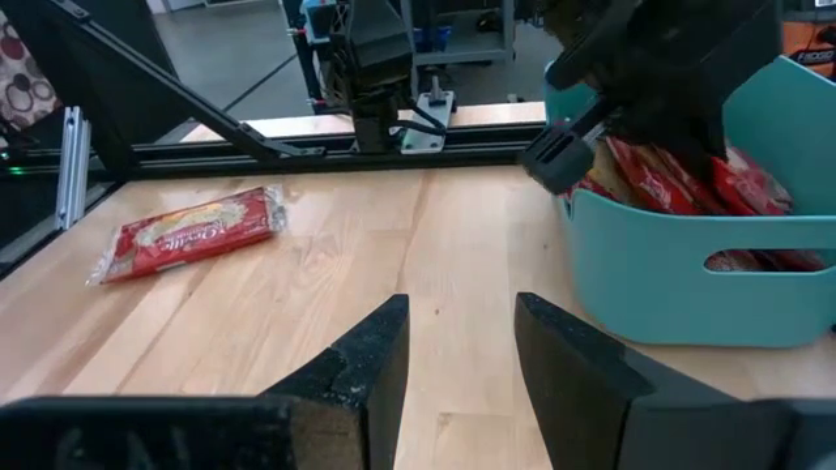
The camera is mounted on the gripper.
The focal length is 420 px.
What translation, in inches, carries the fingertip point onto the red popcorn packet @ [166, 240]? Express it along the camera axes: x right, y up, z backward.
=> (-10.5, 0.6, -12.3)
